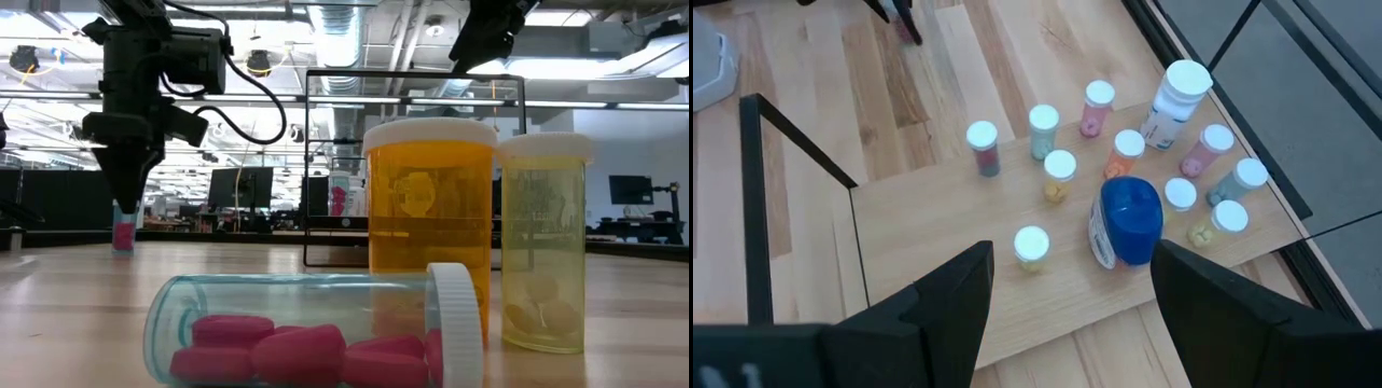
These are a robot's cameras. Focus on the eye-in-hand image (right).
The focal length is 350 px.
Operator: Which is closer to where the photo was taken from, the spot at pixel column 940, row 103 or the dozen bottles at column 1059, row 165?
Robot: The dozen bottles at column 1059, row 165
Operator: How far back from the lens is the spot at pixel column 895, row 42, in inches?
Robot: Approximately 18.9 inches
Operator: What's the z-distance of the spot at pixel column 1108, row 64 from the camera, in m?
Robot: Approximately 0.476 meters
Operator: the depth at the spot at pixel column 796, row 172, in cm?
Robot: Approximately 39.8 centimeters
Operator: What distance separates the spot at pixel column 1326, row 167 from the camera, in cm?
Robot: Approximately 138.3 centimeters
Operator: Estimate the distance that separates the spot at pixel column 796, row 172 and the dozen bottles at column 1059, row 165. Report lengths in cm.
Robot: Approximately 31.3 centimeters
